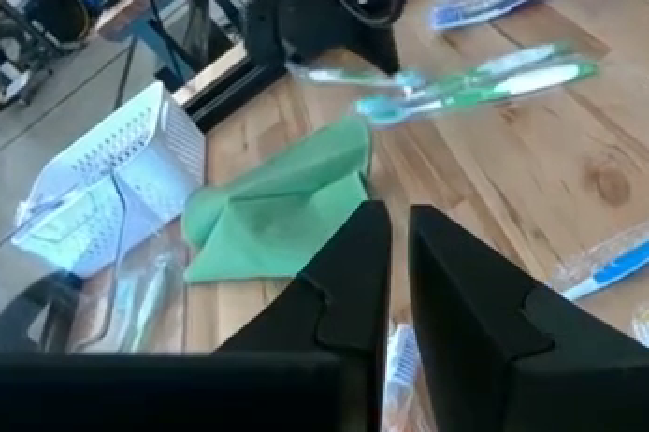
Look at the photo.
Between the green cloth at (260, 223) and the white perforated basket at (83, 223), the greater distance from the camera belongs to the white perforated basket.
From the image, the width of the white perforated basket at (83, 223) is estimated at 21 centimetres.
